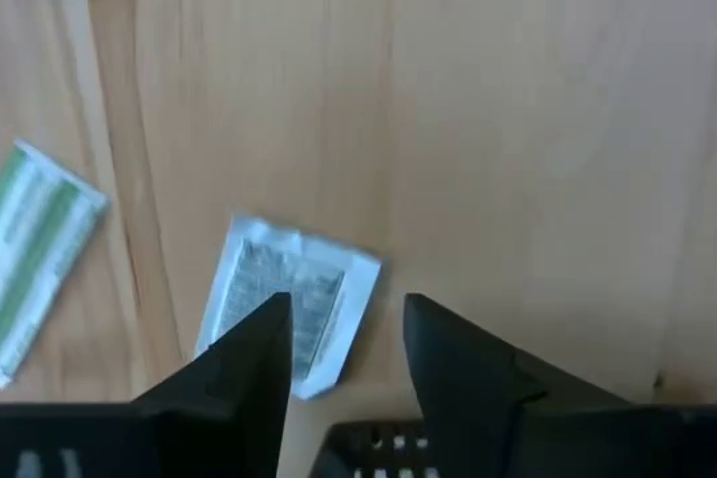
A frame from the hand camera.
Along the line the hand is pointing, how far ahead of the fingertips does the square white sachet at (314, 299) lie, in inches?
Roughly 1.3 inches.
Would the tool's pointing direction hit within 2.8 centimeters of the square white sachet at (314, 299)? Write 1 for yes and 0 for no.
1
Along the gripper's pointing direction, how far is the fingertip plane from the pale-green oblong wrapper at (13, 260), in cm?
4.2 centimeters along the approach axis.
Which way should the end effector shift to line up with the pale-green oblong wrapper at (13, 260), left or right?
I'd say left.
